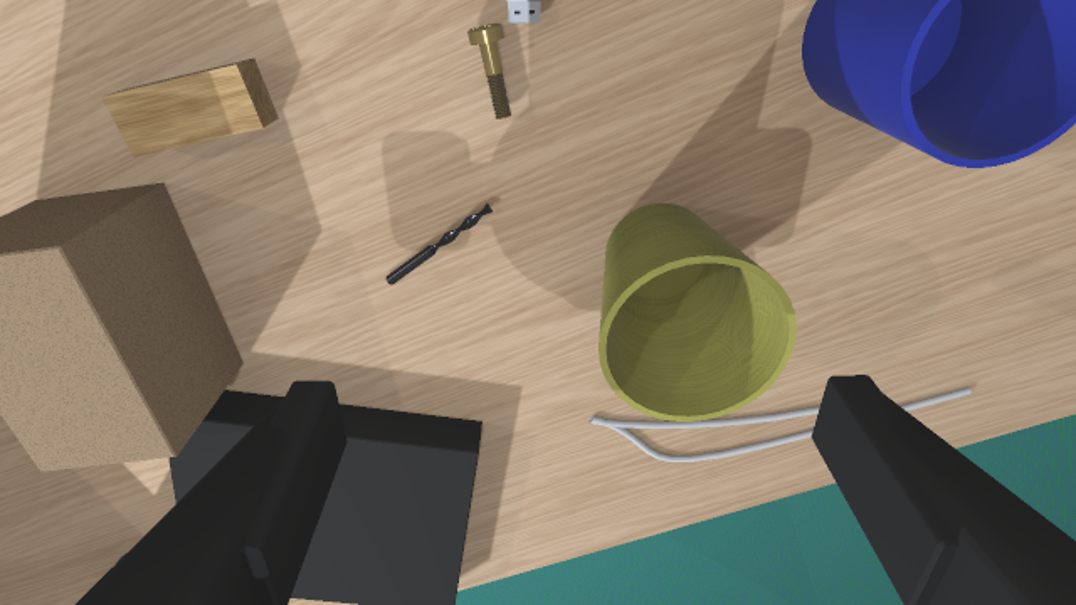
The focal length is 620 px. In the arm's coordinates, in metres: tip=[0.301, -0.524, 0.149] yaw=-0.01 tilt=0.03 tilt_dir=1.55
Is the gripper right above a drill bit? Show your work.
Drill bit: pixel (434, 247)
Going straight down, the gripper lands at: (549, 123)
Error right in the image ≈ -0.060 m
Error up in the image ≈ -0.062 m
Image right, in the arm's axes = (cos(yaw), sin(yaw)) = (cos(-0.01), sin(-0.01)) = (1.000, -0.010)
Image up, in the arm's axes = (-sin(yaw), cos(yaw)) = (0.010, 1.000)
Move = error right × image right + error up × image up = -0.060 × (1.000, -0.010) + (-0.062) × (0.010, 1.000) = (-0.061, -0.061) m
Target = tip + move = (0.301, -0.524) + (-0.061, -0.061) = (0.240, -0.585) m
Distance to move = √((-0.061)² + (-0.061)²) = 0.086 m
Lined up (within 0.02 m)? 0.086 ≥ 0.02, so no
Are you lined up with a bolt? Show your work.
Bolt: pixel (491, 64)
Going straight down, the gripper lands at: (549, 123)
Error right in the image ≈ -0.026 m
Error up in the image ≈ 0.029 m
Image right, in the arm's axes = (cos(yaw), sin(yaw)) = (cos(-0.01), sin(-0.01)) = (1.000, -0.010)
Image up, in the arm's axes = (-sin(yaw), cos(yaw)) = (0.010, 1.000)
Move = error right × image right + error up × image up = -0.026 × (1.000, -0.010) + 0.029 × (0.010, 1.000) = (-0.026, 0.029) m
Target = tip + move = (0.301, -0.524) + (-0.026, 0.029) = (0.275, -0.495) m
Distance to move = √((-0.026)² + 0.029²) = 0.039 m
Lined up (within 0.02 m)? 0.039 ≥ 0.02, so no
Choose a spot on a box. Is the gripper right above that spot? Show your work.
Box: pixel (106, 330)
Going straight down, the gripper lands at: (549, 123)
Error right in the image ≈ -0.187 m
Error up in the image ≈ -0.066 m
Image right, in the arm's axes = (cos(yaw), sin(yaw)) = (cos(-0.01), sin(-0.01)) = (1.000, -0.010)
Image up, in the arm's axes = (-sin(yaw), cos(yaw)) = (0.010, 1.000)
Move = error right × image right + error up × image up = -0.187 × (1.000, -0.010) + (-0.066) × (0.010, 1.000) = (-0.188, -0.064) m
Target = tip + move = (0.301, -0.524) + (-0.188, -0.064) = (0.113, -0.588) m
Distance to move = √((-0.188)² + (-0.064)²) = 0.199 m
Lined up (within 0.02 m)? 0.199 ≥ 0.02, so no
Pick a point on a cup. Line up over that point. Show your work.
Cup: pixel (688, 318)
Going straight down, the gripper lands at: (549, 123)
Error right in the image ≈ 0.071 m
Error up in the image ≈ -0.093 m
Image right, in the arm's axes = (cos(yaw), sin(yaw)) = (cos(-0.01), sin(-0.01)) = (1.000, -0.010)
Image up, in the arm's axes = (-sin(yaw), cos(yaw)) = (0.010, 1.000)
Move = error right × image right + error up × image up = 0.071 × (1.000, -0.010) + (-0.093) × (0.010, 1.000) = (0.070, -0.094) m
Target = tip + move = (0.301, -0.524) + (0.070, -0.094) = (0.371, -0.618) m
Distance to move = √(0.070² + (-0.094)²) = 0.117 m
Lined up before the move (within 0.02 m)? 0.117 ≥ 0.02, so no
